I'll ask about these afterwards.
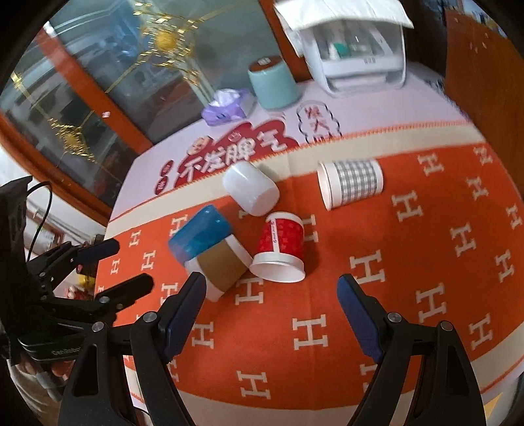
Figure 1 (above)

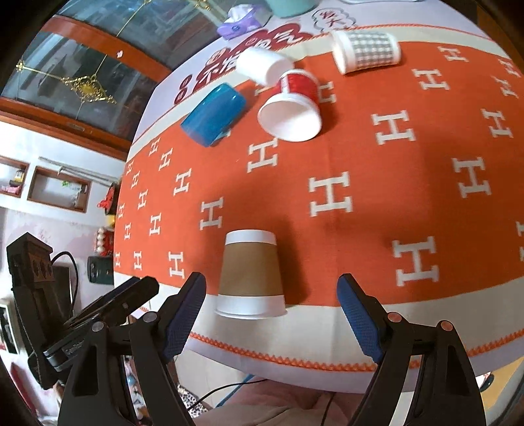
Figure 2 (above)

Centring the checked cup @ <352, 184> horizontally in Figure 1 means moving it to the left.
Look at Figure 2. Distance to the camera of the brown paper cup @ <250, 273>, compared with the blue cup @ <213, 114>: closer.
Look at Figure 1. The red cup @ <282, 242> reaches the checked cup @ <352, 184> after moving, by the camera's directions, 0.097 m to the right, 0.077 m up and 0.010 m forward.
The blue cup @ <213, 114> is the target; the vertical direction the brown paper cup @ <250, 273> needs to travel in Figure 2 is up.
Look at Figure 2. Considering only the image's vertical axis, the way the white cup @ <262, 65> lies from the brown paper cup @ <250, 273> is up.
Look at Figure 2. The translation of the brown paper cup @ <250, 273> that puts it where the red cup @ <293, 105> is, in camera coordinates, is 0.043 m to the right, 0.176 m up and 0.010 m forward.
